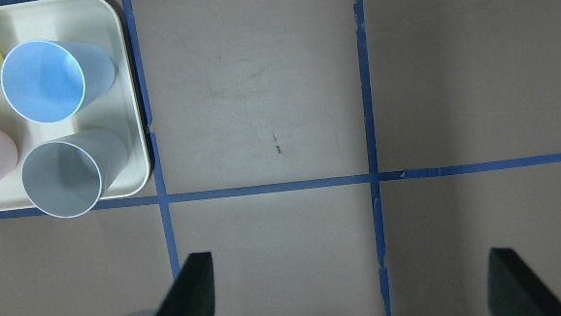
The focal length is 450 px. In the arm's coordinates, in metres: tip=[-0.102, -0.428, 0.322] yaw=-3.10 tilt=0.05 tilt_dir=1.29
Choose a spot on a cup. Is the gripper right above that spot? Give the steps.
Cup: pixel (68, 171)
Where the gripper would land: (331, 103)
Gap right in the image ~ -0.281 m
Gap up in the image ~ -0.063 m
Image right, in the arm's axes = (cos(yaw), sin(yaw)) = (cos(-3.10), sin(-3.10)) = (-0.999, -0.042)
Image up, in the arm's axes = (-sin(yaw), cos(yaw)) = (0.042, -0.999)
Move = gap right * image right + gap up * image up = -0.281 * (-0.999, -0.042) + (-0.063) * (0.042, -0.999) = (0.278, 0.075) m
Goal = tip + move = (-0.102, -0.428) + (0.278, 0.075) = (0.176, -0.353) m
Length of the move = sqrt(0.278**2 + 0.075**2) = 0.288 m
Lined up (within 0.02 m)? 0.288 >= 0.02, so no
